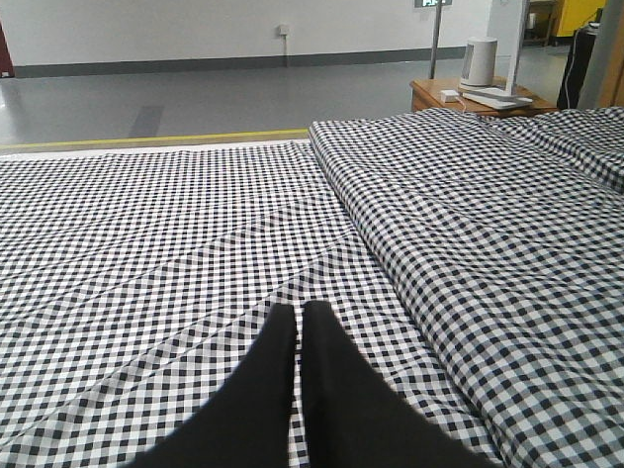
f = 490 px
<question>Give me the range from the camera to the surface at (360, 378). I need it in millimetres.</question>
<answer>About 85mm.</answer>
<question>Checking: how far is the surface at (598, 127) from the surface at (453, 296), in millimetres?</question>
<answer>About 1035mm.</answer>
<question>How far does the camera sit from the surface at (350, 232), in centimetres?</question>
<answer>About 102.2cm.</answer>
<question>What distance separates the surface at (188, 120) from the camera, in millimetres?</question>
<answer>About 3302mm.</answer>
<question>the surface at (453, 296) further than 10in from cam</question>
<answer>Yes.</answer>
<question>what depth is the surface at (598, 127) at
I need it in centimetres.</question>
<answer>About 143.5cm.</answer>
